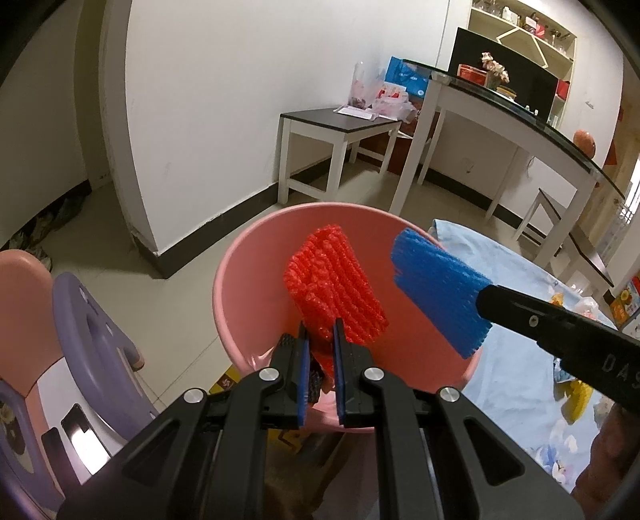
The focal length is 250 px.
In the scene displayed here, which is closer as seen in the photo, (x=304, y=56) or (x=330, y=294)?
(x=330, y=294)

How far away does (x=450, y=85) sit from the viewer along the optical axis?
491mm

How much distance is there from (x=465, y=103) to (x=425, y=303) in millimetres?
701

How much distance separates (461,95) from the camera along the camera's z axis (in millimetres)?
500

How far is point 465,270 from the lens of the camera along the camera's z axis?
0.424 feet

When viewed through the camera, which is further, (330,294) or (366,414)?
(330,294)

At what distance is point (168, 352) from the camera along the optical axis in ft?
1.89

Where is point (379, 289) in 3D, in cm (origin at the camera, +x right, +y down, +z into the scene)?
(7.2, 3.2, 29.7)

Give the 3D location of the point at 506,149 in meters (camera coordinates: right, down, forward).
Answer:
(1.351, -0.837, 1.278)

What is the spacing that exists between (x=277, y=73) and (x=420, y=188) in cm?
127.9

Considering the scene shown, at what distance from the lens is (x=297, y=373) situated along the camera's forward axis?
0.267 ft

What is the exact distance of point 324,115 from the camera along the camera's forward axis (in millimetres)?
968

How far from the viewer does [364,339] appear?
0.15m

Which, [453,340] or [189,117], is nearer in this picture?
[453,340]

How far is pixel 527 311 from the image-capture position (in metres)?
0.09

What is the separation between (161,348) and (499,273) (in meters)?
0.81

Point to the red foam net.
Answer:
[334, 291]

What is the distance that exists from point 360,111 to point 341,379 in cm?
151.1
